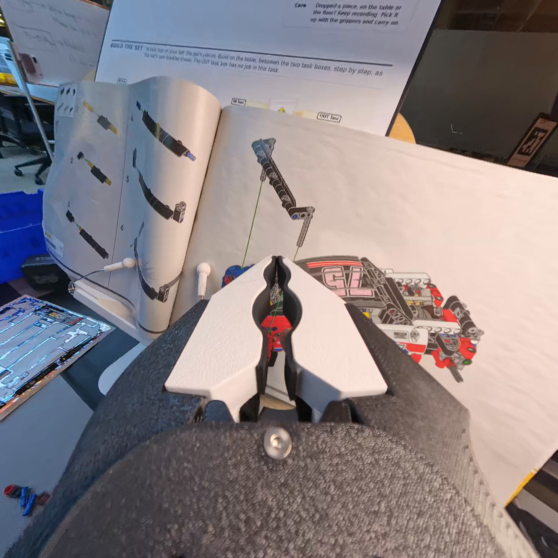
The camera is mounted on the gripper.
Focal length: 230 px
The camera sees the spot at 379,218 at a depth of 14.4 centimeters.
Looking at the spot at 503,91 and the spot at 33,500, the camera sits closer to the spot at 33,500.
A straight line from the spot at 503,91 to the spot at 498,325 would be 363.1 centimeters long.
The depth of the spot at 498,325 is 12.9 centimeters.
